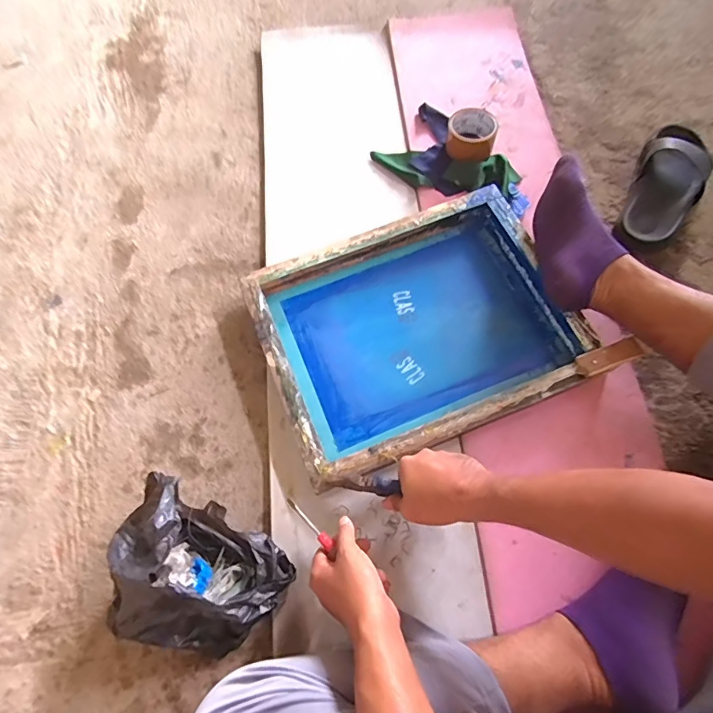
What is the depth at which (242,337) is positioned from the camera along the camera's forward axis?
29.14 inches

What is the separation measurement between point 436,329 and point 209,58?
0.78m

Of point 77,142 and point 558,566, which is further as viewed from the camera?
point 77,142

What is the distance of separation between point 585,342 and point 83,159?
964mm

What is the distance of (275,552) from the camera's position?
57.5 cm

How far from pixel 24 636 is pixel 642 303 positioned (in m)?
0.91

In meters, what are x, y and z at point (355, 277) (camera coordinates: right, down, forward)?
(-0.002, -0.131, 0.760)

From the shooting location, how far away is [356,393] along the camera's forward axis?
686 mm

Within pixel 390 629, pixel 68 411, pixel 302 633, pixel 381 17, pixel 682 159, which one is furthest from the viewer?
pixel 381 17

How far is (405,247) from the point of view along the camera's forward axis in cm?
76.2

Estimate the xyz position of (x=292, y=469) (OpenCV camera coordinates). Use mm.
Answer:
(-90, 159, 642)

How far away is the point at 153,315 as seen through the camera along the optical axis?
75.5cm

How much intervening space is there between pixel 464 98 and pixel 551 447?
683 mm

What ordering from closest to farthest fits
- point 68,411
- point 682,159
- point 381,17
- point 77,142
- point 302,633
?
point 302,633 < point 68,411 < point 682,159 < point 77,142 < point 381,17

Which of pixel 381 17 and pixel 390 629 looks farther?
pixel 381 17

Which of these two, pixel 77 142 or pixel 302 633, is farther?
pixel 77 142

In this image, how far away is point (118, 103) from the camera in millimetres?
945

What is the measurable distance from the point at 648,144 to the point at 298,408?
0.78 metres

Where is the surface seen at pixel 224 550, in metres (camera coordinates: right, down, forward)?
(-0.170, 0.250, 0.590)

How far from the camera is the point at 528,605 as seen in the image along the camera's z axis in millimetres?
568

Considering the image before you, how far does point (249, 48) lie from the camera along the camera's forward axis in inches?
38.89

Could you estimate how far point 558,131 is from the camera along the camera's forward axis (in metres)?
0.86

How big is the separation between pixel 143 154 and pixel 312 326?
1.693 feet
